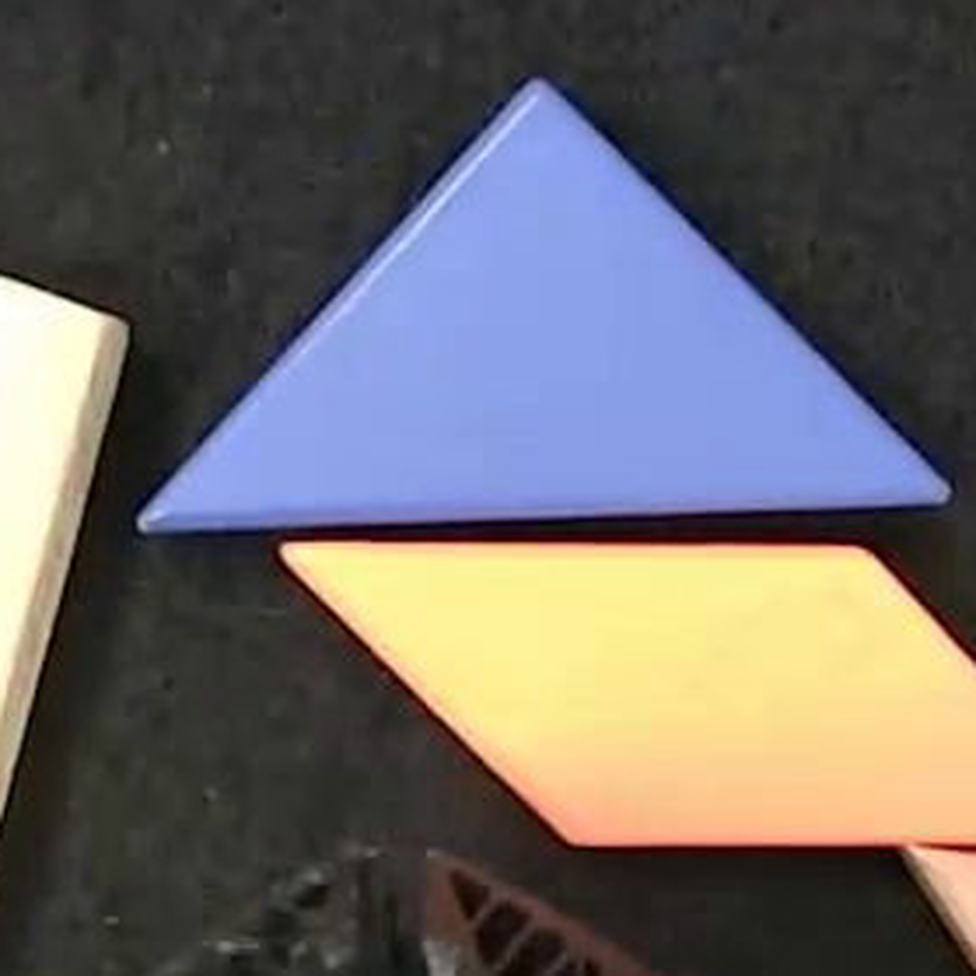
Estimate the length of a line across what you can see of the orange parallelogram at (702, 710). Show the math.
True size ≈ 2.6 cm
Endpoints: (701, 844), (704, 543)
Apparent size = sqrt((704 - 701)^2 + (844 - 543)^2) = 301 px
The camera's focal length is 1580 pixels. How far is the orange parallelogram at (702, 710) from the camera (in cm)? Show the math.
Distance from the camera = focal length * true size / apparent size = 1580 * 2.6 / 301 = 13.6 cm
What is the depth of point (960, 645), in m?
0.143
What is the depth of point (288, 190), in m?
0.135
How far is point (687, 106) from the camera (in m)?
0.135
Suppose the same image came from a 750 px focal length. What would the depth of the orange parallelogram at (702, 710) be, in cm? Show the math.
Distance from the camera = focal length * true size / apparent size = 750 * 2.6 / 301 = 6.5 cm
